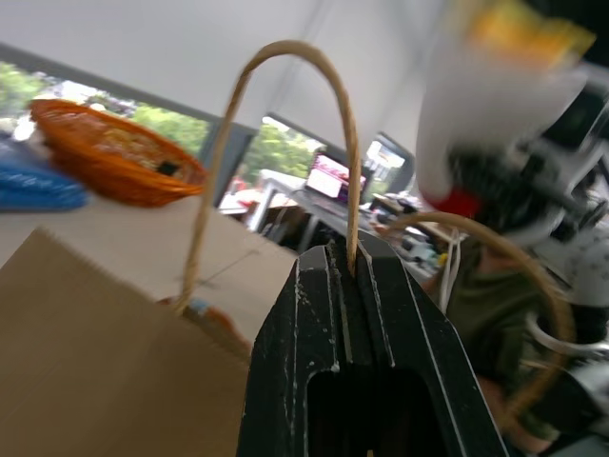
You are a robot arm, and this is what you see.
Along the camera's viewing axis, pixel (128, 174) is 49.5 cm out.
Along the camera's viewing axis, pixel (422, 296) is 6.7 cm out.
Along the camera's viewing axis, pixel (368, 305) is 6.5 cm out.
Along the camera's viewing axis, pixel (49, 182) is 42.6 cm out.
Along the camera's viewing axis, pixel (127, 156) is 67.2 cm out.
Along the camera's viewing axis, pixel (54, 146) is 49.4 cm out.
